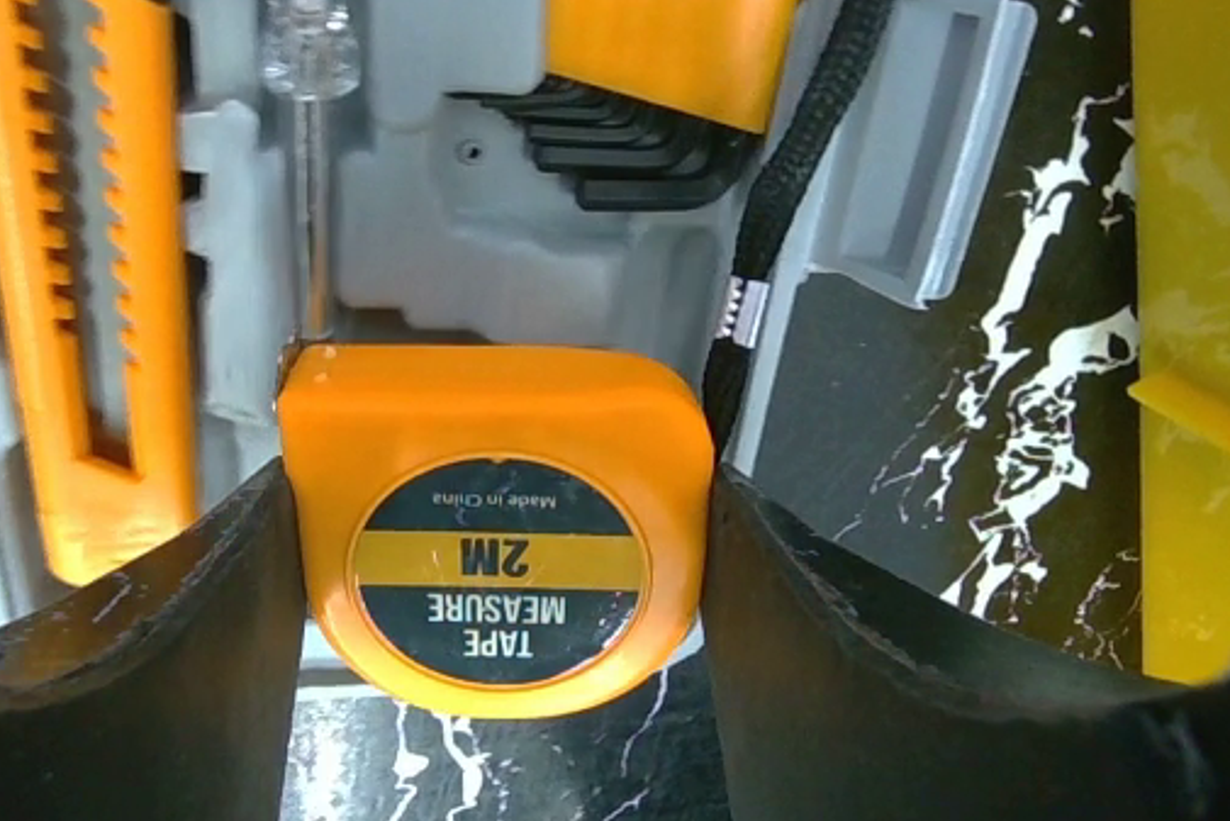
Is the tape measure's width under 3cm?
1: Yes
2: No
2

Depth estimate for the tape measure, please.
1: 7.4cm
2: 13.0cm
3: 4.2cm
4: 22.7cm
2

